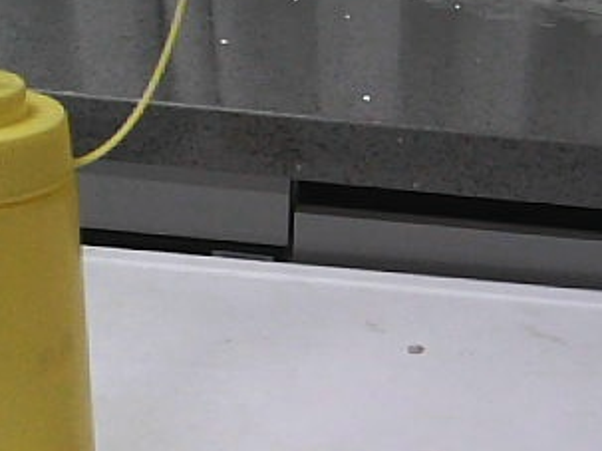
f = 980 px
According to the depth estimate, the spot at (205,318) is 54.1 cm from the camera.
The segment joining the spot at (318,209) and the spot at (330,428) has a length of 18.8 cm.
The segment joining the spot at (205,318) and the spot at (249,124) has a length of 11.5 cm.
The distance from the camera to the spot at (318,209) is 60.5 cm.
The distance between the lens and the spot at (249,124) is 56.8 cm.
